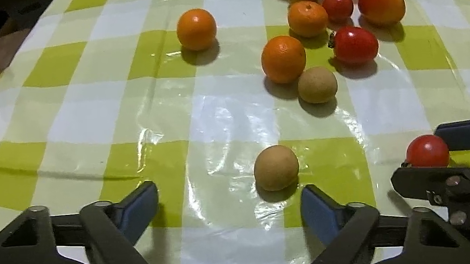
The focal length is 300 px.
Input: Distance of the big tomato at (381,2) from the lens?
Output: 21.6 cm
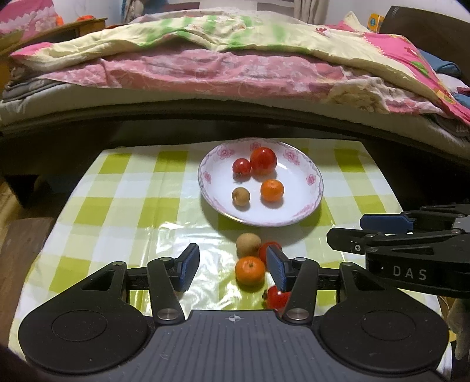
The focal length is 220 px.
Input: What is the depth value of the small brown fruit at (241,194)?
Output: 29.2 cm
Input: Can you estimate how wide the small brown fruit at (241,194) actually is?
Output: 2.4 cm
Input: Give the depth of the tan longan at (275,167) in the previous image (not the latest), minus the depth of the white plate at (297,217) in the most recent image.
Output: -10.8 cm
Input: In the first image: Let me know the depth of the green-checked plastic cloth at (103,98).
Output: 21.7 cm
